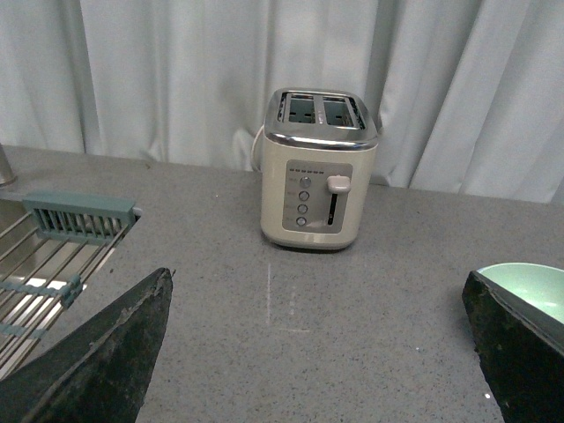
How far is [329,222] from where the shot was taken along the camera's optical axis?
492 millimetres

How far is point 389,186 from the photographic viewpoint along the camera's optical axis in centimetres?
72.6

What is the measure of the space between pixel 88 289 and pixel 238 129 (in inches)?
16.26

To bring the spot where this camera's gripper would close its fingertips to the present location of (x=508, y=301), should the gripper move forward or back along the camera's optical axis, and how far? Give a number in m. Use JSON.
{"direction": "back", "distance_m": 0.019}

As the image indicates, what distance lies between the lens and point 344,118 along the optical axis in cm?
52.6

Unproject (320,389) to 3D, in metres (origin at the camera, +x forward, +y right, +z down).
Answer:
(0.353, 0.039, 0.174)

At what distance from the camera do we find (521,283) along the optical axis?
444 millimetres

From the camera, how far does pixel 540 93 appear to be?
59.3 centimetres

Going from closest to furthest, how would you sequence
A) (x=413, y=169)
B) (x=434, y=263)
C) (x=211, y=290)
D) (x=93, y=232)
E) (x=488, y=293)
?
(x=488, y=293)
(x=211, y=290)
(x=434, y=263)
(x=93, y=232)
(x=413, y=169)

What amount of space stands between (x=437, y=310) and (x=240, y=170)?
47.1 cm

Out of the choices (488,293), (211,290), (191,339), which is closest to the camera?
(488,293)

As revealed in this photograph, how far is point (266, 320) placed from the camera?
42.2 centimetres

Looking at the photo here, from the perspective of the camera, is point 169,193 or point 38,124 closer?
point 169,193

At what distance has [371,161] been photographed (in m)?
0.453

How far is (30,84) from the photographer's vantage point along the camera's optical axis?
68.7cm

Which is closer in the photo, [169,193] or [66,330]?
[66,330]

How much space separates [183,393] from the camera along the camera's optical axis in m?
0.341

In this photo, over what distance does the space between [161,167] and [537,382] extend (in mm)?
754

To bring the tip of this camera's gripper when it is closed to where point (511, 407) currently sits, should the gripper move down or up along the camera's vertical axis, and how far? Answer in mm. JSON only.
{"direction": "down", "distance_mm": 26}

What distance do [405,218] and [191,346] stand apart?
42.8 cm

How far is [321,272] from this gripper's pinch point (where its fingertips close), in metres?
0.401

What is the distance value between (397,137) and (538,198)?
0.326m

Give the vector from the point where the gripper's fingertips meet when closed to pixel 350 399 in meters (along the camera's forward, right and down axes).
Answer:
(0.243, 0.057, 0.162)

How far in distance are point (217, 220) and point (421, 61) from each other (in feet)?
1.405

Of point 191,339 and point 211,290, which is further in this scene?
point 211,290

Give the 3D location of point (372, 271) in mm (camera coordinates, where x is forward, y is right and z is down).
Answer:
(504, 130, 79)

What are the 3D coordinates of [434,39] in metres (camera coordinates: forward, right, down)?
(0.567, 0.249, -0.288)
